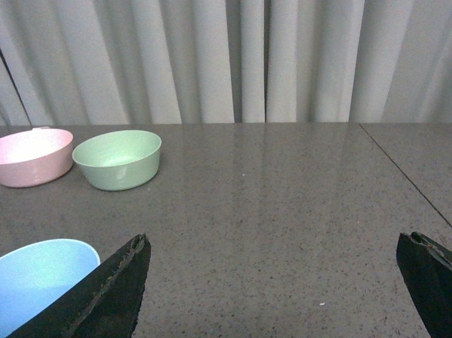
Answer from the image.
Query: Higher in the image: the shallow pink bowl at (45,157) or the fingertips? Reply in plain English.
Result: In the image, the shallow pink bowl at (45,157) appears higher than the fingertips.
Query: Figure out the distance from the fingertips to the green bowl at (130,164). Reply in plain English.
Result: Distance from the fingertips to the green bowl at (130,164): 326 mm.
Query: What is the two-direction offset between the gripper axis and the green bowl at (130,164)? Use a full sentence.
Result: To center the green bowl at (130,164) on the tool axis, the gripper moves 148 mm left and 117 mm down.
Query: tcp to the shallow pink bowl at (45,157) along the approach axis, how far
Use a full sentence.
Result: The forward distance from the fingertips along the gripper's pointing direction to the shallow pink bowl at (45,157) is 289 mm.
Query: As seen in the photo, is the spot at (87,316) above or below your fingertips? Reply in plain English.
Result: In the photo, the spot at (87,316) is below the fingertips.
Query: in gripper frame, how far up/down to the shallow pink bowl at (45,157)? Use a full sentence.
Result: The TCP, moving up or down in gripper coordinates to center on the shallow pink bowl at (45,157), needs to go 119 mm down.
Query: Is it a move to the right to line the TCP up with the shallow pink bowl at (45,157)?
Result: nope
